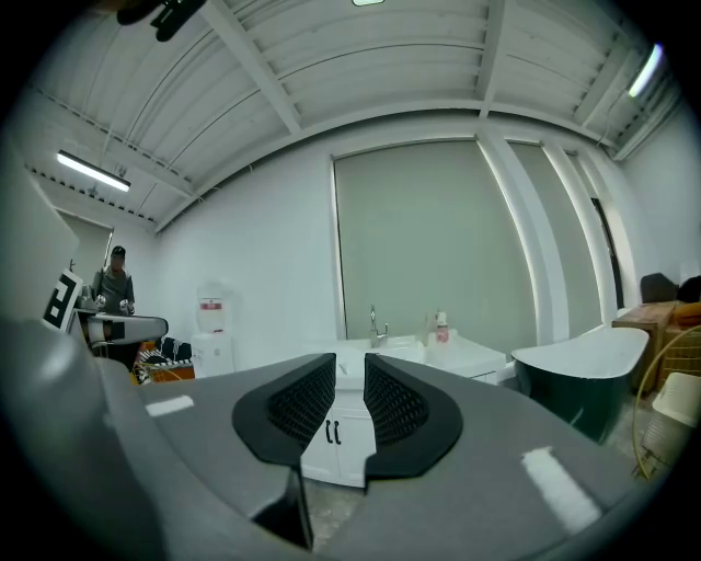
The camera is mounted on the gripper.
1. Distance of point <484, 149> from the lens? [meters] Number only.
1.139
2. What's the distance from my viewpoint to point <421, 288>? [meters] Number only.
1.132
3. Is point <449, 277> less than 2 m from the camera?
yes
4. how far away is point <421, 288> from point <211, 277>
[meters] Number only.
2.090
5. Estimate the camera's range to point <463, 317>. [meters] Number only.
1.022
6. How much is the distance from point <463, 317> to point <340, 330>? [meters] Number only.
0.883
